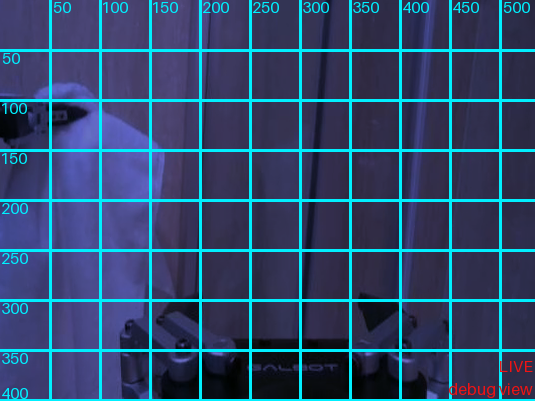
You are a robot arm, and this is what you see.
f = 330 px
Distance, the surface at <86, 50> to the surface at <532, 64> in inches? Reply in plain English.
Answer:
I get 41.5 inches.
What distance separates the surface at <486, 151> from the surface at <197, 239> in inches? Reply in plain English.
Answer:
roughly 33.9 inches
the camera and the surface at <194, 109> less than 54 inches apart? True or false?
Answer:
true
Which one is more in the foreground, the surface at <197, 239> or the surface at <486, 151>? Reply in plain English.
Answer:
Going with the surface at <197, 239>.
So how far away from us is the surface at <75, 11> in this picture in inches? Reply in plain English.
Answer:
That's 20.8 inches.
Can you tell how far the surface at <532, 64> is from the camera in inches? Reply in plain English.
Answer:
33.9 inches from the camera.
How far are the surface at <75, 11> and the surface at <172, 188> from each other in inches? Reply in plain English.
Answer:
Best guess: 10.7 inches.
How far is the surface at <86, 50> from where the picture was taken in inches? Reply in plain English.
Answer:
Around 21.3 inches.
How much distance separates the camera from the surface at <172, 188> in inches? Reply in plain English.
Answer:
Depth: 24.8 inches.
